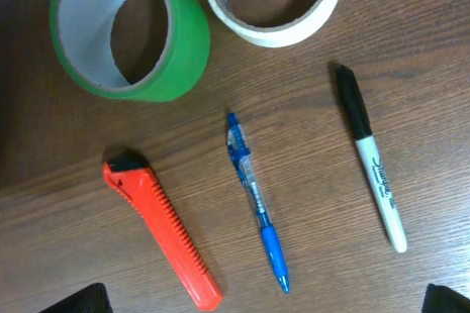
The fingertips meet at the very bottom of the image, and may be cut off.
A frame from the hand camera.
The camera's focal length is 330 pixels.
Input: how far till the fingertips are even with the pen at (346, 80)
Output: 15.6 centimetres.
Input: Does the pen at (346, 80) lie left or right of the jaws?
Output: That's right.
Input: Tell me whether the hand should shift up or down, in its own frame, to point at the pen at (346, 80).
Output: You'd move up.
